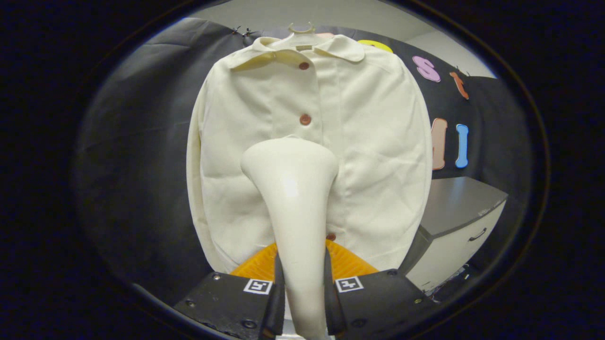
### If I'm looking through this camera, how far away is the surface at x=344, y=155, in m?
0.179 m

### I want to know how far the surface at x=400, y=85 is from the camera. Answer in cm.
16.8 cm

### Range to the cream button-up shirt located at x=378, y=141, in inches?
6.9 in

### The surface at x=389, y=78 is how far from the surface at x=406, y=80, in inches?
1.7 in

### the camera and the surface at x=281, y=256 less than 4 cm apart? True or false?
False

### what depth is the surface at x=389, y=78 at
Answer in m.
0.167 m

